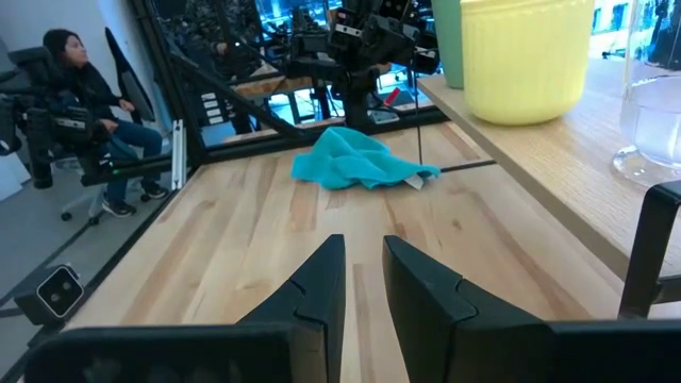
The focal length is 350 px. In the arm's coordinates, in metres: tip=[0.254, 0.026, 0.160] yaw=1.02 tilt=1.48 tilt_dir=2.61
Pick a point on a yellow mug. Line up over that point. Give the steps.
Yellow mug: at (528, 59)
Where the gripper would land: below the image
Error right in the image ≈ 0.120 m
Error up in the image ≈ 0.154 m
Image right, in the arm's axes = (cos(yaw), sin(yaw)) = (cos(1.02), sin(1.02)) = (0.523, 0.852)
Image up, in the arm's axes = (-sin(yaw), cos(yaw)) = (-0.852, 0.523)
Move = error right × image right + error up × image up = 0.120 × (0.523, 0.852) + 0.154 × (-0.852, 0.523) = (-0.068, 0.183) m
Target = tip + move = (0.254, 0.026) + (-0.068, 0.183) = (0.186, 0.209) m
Length of the move = √((-0.068)² + 0.183²) = 0.195 m
Already lined up (within 0.02 m)? 0.195 ≥ 0.02, so no
